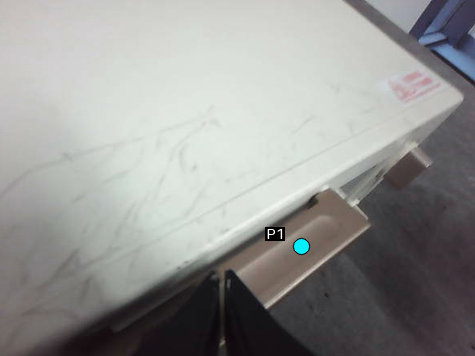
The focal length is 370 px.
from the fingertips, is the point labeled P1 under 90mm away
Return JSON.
{"result": true}
